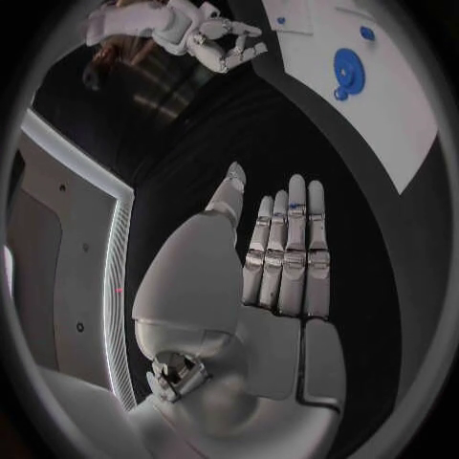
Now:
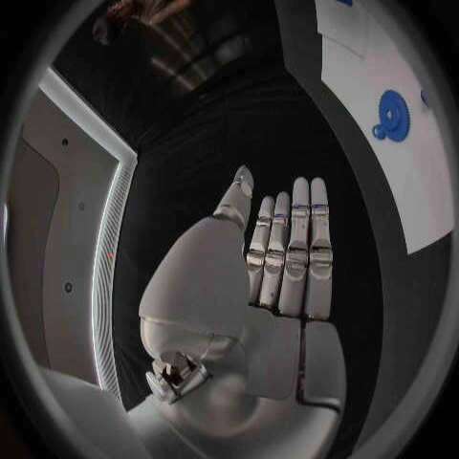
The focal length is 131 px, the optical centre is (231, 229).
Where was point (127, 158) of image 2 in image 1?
[124, 194]
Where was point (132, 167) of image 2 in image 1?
[130, 203]
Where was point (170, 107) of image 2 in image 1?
[159, 138]
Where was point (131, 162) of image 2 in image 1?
[129, 197]
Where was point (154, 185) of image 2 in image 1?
[153, 215]
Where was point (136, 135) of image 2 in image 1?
[130, 171]
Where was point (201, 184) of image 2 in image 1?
[197, 203]
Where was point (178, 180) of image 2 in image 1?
[175, 204]
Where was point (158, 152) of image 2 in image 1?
[153, 183]
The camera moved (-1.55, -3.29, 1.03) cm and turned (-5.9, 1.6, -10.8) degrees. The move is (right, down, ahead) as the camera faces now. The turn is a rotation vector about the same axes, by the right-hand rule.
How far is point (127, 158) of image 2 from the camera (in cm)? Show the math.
Same point in image 1: (124, 194)
Lens distortion: too large to triangulate
Depth ≈ 111.6 cm
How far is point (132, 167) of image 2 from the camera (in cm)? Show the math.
Same point in image 1: (130, 203)
Lens distortion: too large to triangulate
Depth ≈ 117.7 cm
